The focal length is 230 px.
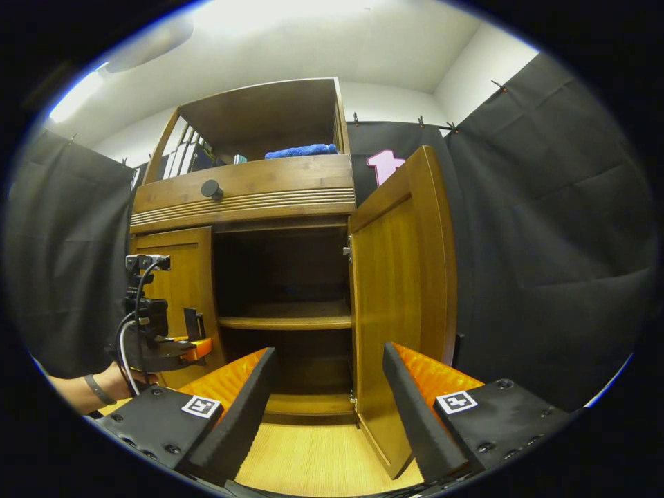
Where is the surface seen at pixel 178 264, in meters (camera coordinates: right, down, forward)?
(-0.321, 0.035, 0.384)

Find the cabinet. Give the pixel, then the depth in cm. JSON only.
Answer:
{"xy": [242, 194], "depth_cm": 39.2}

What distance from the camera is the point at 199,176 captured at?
391 mm

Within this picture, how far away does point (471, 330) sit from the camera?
2.617 feet

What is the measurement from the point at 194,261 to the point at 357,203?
0.69 meters

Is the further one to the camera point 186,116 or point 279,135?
point 279,135

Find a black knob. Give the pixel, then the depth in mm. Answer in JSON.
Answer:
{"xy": [211, 189], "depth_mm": 353}

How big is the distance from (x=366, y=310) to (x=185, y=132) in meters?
0.85

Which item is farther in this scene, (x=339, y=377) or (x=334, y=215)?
(x=339, y=377)

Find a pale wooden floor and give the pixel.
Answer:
(311, 456)

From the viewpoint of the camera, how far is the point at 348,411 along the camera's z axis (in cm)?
40.8

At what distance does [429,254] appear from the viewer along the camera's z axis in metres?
0.14

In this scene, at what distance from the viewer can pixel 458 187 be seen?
0.91 metres

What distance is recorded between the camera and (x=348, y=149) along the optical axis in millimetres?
451

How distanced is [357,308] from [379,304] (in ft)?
0.39

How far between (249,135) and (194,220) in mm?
533

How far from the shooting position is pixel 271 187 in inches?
15.62

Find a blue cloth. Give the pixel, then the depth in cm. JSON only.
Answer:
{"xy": [301, 150], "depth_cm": 44.2}

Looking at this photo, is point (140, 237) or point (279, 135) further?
point (279, 135)

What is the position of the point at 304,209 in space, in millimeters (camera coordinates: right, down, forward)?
(-49, -80, 394)

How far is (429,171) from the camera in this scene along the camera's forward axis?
127mm
